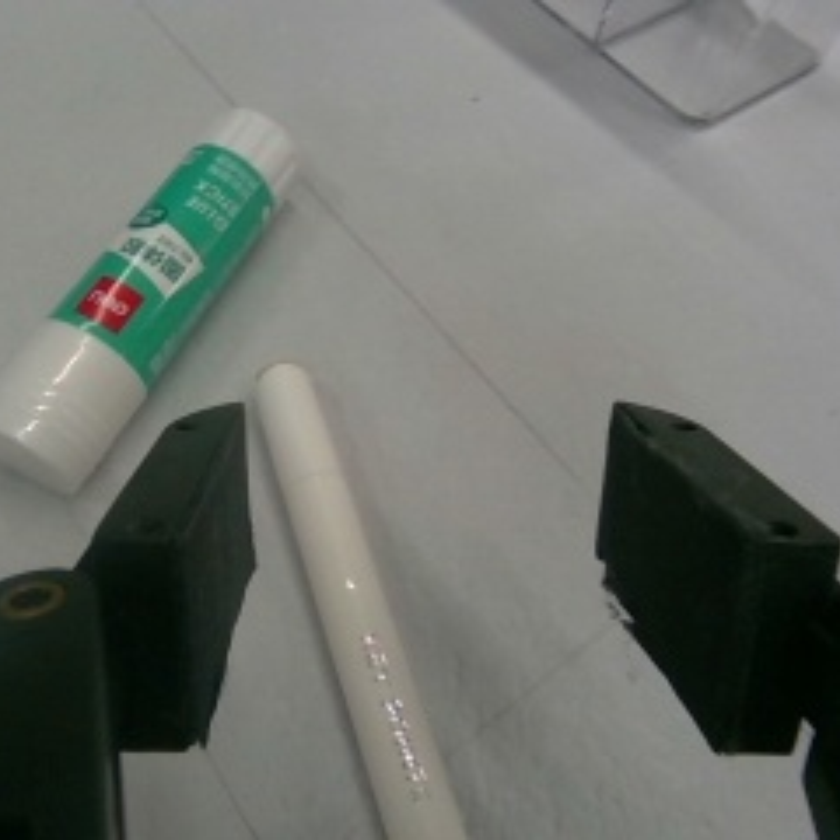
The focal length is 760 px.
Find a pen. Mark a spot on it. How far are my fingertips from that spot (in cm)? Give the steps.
Where the fingertips would meet: at (419, 463), depth ≈ 11.2 cm
Pen: at (355, 593), depth ≈ 13.9 cm
Ahead = object depth − fingertip depth = 13.9 − 11.2 = 2.7 cm
Right of the fingertips ≈ -1.0 cm
Down from the fingertips ≈ 2.5 cm
Straight-line distance = √(ahead² + right² + down²) = √(2.7² + (-1.0)² + 2.5²) = 3.8 cm
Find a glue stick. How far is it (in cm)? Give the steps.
Position in the image: (145, 292)
Edges: (96, 259), (187, 335)
Size in the image = √((187 − 96)² + (335 − 259)²) = 119 px
Actual size ≈ 2.4 cm
Distance = focal length × actual size / size in the image = 760 × 2.4 / 119 = 15.3 cm
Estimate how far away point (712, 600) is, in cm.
7.4
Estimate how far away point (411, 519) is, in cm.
15.9
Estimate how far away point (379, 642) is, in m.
0.14
